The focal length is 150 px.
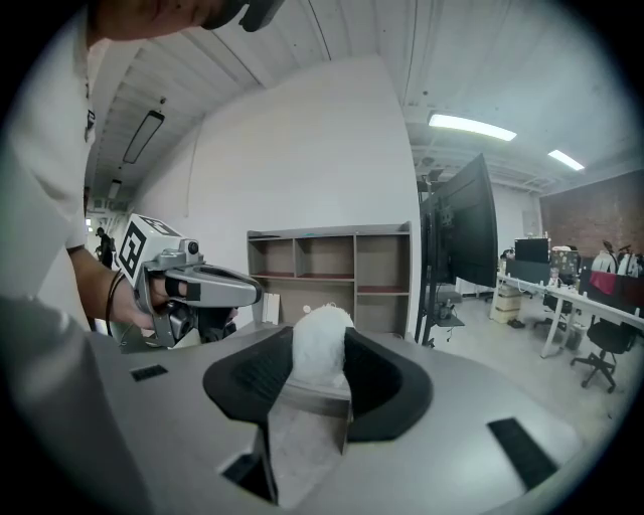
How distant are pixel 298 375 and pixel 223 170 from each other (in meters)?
1.540

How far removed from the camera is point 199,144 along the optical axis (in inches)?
47.25

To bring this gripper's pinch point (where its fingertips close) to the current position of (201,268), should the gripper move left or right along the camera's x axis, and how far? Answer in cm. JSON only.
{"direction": "left", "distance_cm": 16.7}

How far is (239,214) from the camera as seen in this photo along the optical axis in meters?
1.032

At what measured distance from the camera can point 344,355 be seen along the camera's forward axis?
9.9 centimetres

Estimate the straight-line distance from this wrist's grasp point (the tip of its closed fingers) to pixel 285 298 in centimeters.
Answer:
90.3

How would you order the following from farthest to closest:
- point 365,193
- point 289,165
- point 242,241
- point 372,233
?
point 242,241, point 289,165, point 365,193, point 372,233

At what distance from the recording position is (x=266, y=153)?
95.3 centimetres

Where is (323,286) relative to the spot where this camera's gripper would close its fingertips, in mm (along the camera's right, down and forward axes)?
(7, 121, 772)

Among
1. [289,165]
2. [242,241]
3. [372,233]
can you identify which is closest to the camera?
[372,233]

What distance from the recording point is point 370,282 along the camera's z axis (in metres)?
0.813

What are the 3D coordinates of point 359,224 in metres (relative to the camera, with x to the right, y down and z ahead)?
(0.201, -0.176, 0.816)

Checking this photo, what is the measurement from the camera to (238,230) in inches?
40.95

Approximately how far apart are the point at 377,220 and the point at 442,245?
707 millimetres

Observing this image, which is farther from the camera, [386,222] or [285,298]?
[285,298]

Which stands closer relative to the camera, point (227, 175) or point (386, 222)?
point (386, 222)

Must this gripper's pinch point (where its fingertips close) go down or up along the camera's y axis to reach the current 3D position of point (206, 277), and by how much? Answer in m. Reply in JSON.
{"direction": "up", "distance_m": 0.030}

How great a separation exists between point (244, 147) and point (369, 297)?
1469mm

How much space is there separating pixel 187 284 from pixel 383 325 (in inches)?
36.04

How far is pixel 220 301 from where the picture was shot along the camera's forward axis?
14.3 cm

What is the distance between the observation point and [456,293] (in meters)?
2.714

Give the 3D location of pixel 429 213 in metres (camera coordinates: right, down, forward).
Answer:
(0.945, -0.384, 1.171)

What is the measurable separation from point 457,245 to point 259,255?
1.365 metres

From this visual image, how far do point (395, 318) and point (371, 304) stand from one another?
0.542ft

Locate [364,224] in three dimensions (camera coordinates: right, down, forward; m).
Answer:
(0.227, -0.175, 0.808)

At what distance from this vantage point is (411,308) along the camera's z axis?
2.484 ft

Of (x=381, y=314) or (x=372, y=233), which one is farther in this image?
(x=381, y=314)
